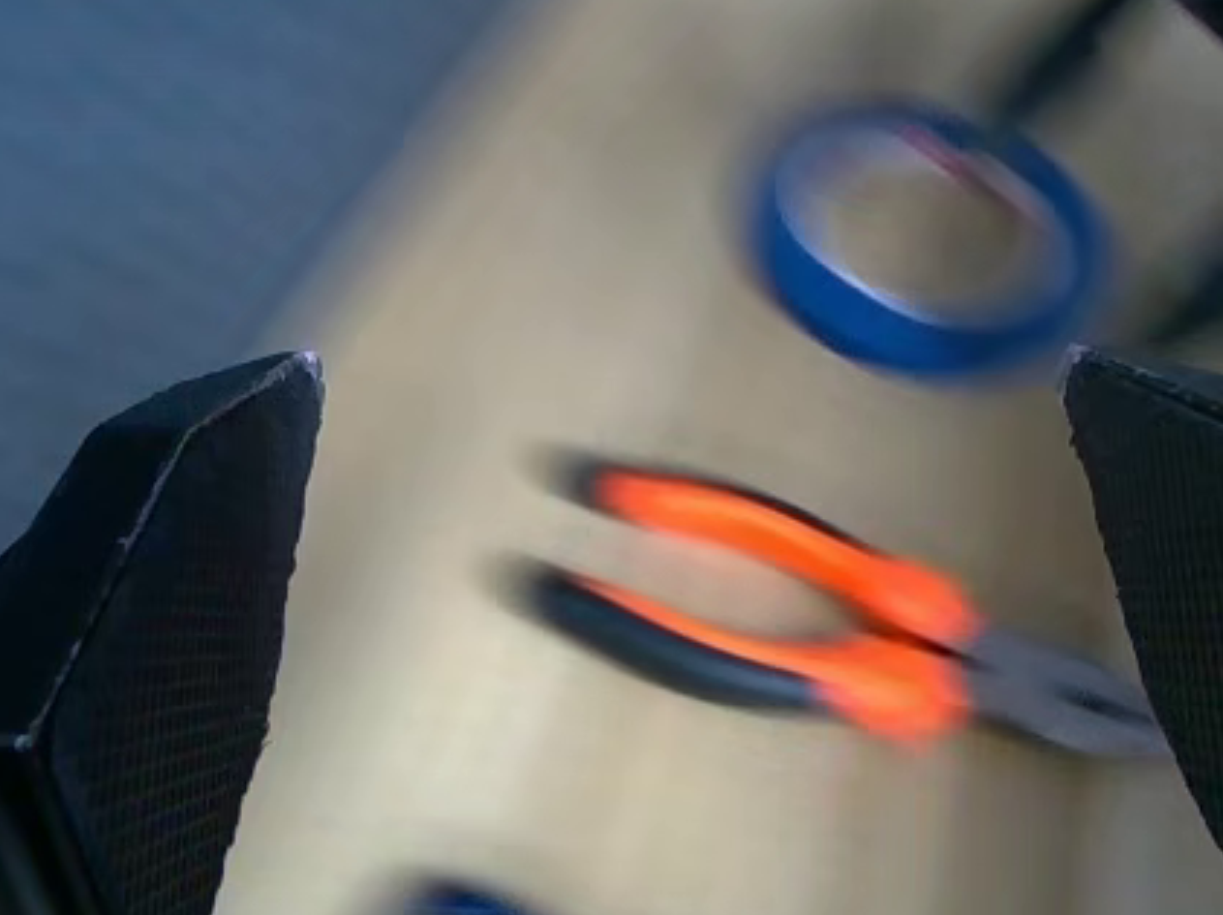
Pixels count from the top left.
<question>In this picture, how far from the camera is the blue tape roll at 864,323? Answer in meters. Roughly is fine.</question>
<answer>0.34 m.</answer>
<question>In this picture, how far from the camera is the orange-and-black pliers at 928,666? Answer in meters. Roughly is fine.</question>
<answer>0.27 m.</answer>
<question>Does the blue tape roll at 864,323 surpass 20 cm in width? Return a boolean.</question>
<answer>False</answer>
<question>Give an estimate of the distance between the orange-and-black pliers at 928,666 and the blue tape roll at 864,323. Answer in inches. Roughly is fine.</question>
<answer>It's about 4 in.</answer>
